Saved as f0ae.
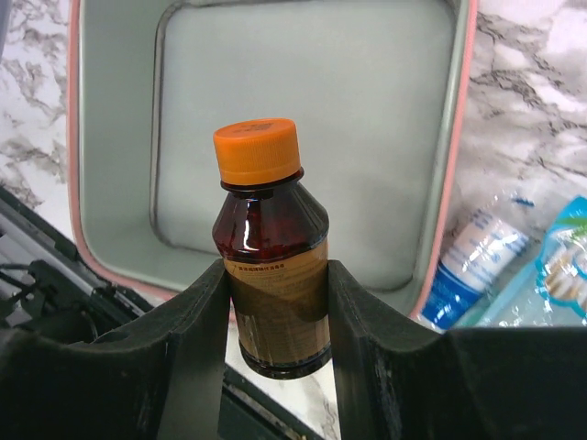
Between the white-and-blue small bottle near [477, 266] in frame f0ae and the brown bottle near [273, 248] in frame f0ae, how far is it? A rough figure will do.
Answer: 0.15 m.
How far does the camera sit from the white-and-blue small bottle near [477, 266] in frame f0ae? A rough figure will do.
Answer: 0.22 m.
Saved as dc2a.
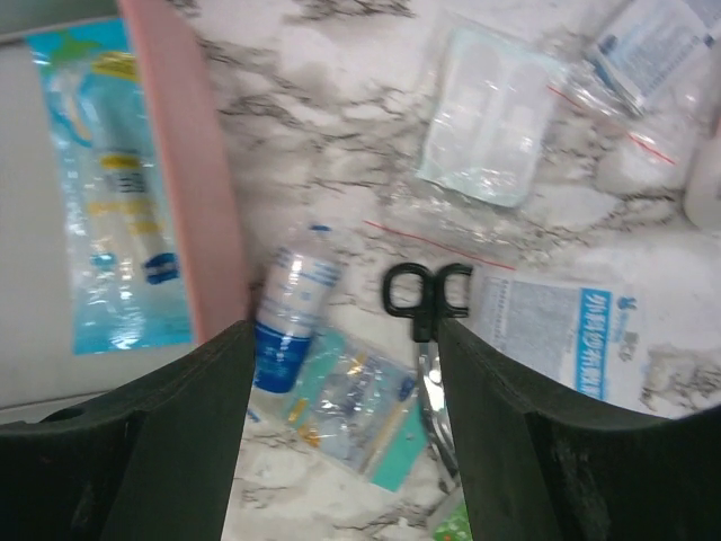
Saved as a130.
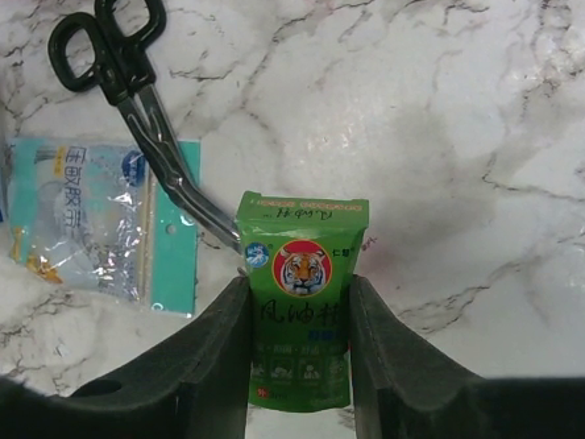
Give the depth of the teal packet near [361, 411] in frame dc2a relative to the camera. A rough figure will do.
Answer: 0.26 m.
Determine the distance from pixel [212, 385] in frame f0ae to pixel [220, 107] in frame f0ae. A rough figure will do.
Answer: 0.24 m.
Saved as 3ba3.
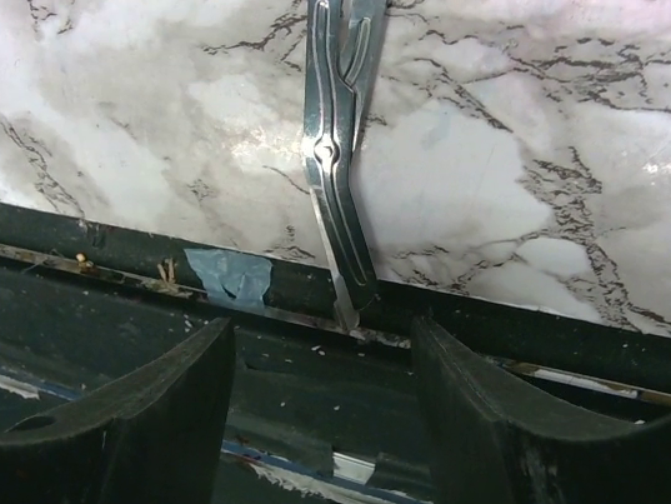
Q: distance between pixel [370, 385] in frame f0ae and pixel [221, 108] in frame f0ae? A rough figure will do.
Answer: 0.27 m.
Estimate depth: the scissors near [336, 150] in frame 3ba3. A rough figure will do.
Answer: 0.13 m.
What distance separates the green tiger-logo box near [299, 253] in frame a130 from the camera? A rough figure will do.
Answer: 0.13 m.
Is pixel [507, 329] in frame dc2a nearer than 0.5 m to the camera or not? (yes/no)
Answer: Yes.
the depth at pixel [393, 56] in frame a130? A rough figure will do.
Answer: 0.19 m.
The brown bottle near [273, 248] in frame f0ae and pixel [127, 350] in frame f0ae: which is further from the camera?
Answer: The brown bottle near [273, 248] in frame f0ae.
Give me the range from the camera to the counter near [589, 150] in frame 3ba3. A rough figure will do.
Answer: 0.11 m.
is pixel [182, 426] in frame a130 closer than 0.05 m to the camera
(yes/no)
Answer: No.
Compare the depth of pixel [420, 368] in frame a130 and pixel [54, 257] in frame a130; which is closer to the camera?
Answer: Pixel [420, 368] in frame a130.
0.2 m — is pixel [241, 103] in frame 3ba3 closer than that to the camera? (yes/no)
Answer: Yes.
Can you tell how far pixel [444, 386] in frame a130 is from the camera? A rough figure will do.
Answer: 0.07 m.
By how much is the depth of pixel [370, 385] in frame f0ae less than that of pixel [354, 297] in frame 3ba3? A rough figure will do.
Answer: 0.07 m.
